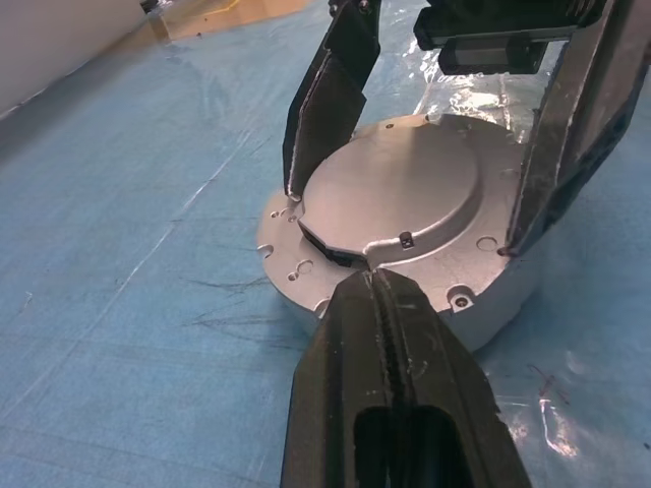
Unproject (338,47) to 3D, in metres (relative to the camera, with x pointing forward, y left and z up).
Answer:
(0.141, -0.004, 0.071)

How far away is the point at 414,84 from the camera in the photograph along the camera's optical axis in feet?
0.872

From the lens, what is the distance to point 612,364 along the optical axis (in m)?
0.112

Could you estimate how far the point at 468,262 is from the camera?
3.91 inches

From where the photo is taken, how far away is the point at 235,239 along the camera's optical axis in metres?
0.196

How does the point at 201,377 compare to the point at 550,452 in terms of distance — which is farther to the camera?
the point at 201,377

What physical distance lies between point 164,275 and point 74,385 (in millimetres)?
58

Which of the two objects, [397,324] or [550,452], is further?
[550,452]

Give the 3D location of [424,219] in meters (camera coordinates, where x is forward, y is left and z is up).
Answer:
(0.106, -0.026, 0.007)

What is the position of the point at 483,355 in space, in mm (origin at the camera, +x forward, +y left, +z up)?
(124, -49, -34)

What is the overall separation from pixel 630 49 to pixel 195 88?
0.370 meters

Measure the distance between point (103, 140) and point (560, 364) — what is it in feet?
1.221

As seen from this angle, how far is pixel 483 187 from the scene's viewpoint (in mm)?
111

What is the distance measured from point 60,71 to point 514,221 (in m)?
0.652

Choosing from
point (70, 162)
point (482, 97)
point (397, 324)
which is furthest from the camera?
point (70, 162)

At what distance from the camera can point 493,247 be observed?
0.100 metres

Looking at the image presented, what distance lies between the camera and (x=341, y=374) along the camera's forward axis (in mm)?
64

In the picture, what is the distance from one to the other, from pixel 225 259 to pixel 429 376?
0.141 m

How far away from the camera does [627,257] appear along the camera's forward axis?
13.3 cm

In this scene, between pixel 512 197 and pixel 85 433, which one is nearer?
pixel 512 197

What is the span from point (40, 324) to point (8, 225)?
135 mm

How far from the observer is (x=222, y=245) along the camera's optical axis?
195 millimetres

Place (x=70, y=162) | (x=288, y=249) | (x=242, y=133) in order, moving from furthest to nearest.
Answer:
1. (x=70, y=162)
2. (x=242, y=133)
3. (x=288, y=249)
